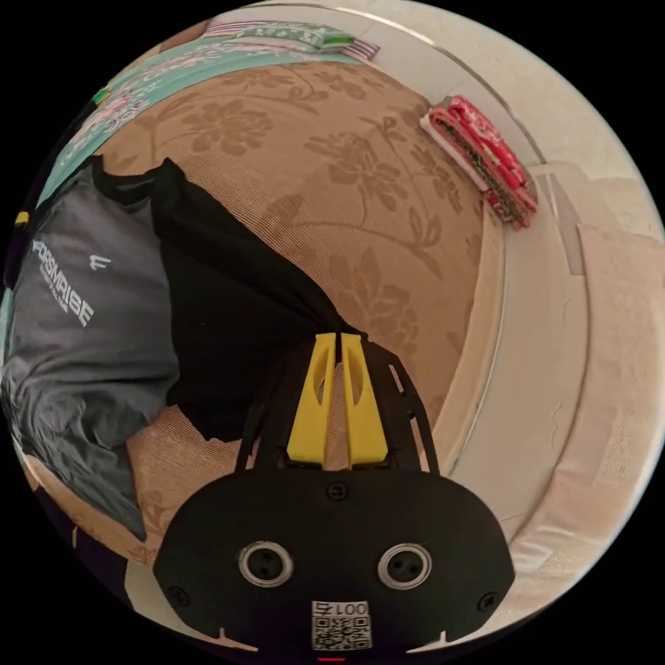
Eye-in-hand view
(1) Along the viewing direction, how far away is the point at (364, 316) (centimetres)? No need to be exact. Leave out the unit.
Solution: 27
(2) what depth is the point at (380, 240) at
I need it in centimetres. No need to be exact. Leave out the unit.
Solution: 28
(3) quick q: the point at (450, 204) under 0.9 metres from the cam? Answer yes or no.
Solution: yes
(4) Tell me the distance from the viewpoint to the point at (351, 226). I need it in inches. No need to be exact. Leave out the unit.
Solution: 10
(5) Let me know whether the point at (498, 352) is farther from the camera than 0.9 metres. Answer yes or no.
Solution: no
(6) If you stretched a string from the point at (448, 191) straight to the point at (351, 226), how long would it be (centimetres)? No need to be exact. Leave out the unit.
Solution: 38
